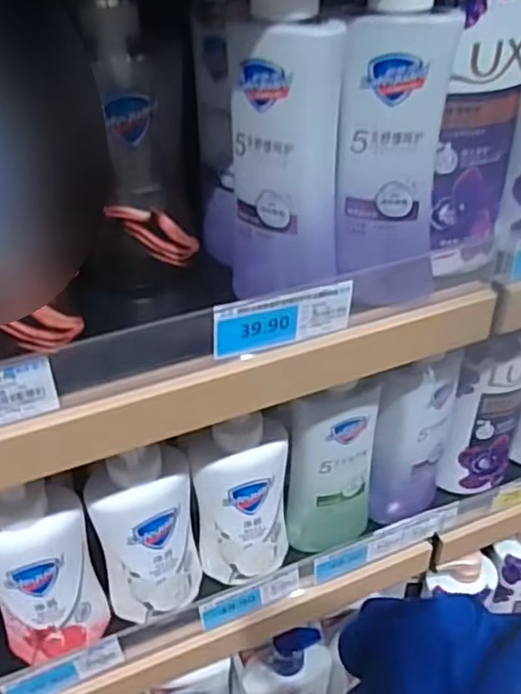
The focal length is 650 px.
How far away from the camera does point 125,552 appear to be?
0.550 m

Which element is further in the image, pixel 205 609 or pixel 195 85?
pixel 205 609

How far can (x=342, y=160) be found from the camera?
41.6cm

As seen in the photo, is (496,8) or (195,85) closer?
(496,8)

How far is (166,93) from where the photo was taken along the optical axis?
439 millimetres

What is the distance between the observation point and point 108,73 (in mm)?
425

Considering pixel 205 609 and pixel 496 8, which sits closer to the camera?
pixel 496 8

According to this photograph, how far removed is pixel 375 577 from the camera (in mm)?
667

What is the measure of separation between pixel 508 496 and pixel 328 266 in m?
0.401

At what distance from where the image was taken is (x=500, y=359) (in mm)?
620

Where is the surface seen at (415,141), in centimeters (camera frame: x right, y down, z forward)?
(9.4, -12.5, 39.8)

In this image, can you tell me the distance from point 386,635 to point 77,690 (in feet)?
1.065

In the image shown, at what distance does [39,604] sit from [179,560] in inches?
4.78

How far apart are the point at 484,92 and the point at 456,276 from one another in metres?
0.130

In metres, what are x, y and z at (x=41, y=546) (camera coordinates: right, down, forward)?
(-0.168, 0.153, 0.497)

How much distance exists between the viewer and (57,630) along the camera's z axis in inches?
21.64

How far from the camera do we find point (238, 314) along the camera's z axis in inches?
15.83

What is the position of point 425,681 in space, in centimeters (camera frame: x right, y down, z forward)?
(9.7, 19.7, 38.5)

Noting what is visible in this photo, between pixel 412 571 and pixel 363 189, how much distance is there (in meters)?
0.437

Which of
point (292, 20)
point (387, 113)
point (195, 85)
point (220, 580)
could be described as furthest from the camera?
point (220, 580)

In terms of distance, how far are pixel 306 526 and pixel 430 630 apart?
0.231 meters

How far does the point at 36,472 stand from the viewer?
47.2 cm

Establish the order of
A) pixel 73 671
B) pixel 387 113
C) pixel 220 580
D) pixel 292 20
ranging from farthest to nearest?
pixel 220 580 → pixel 73 671 → pixel 387 113 → pixel 292 20
